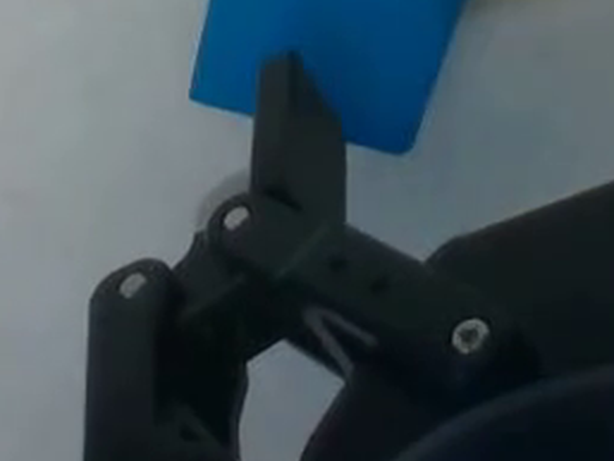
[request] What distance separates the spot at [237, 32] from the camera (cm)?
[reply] About 28.6 cm.
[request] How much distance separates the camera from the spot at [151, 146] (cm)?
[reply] About 37.7 cm.
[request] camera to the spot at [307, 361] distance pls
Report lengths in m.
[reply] About 0.423 m.
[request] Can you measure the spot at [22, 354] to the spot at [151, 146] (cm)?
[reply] About 9.4 cm.
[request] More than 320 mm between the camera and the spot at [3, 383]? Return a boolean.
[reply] True
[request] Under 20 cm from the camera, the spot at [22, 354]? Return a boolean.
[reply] False
